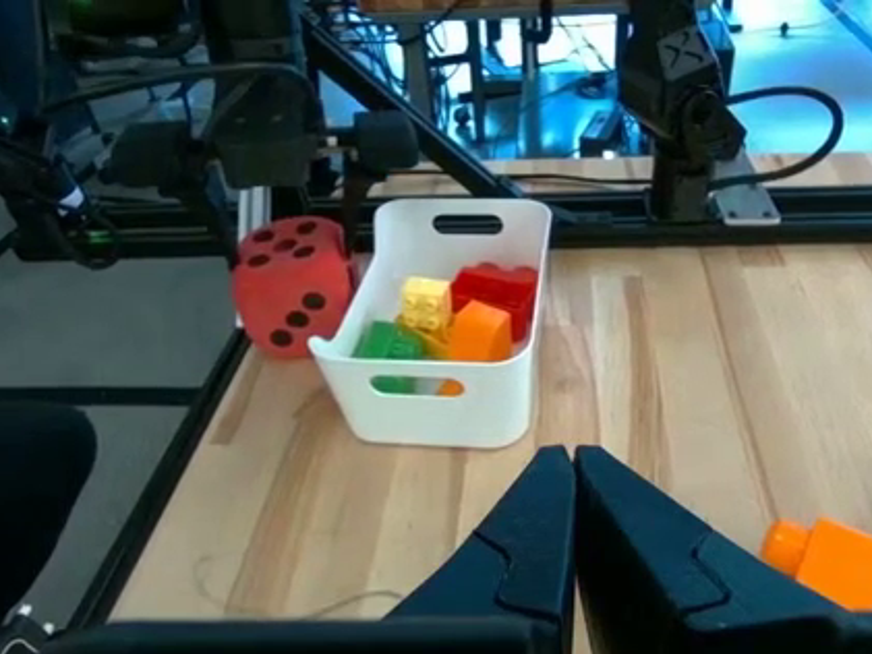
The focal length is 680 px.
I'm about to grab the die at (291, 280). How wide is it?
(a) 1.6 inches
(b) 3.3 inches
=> b
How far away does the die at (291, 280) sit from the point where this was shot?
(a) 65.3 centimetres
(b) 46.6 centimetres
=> b
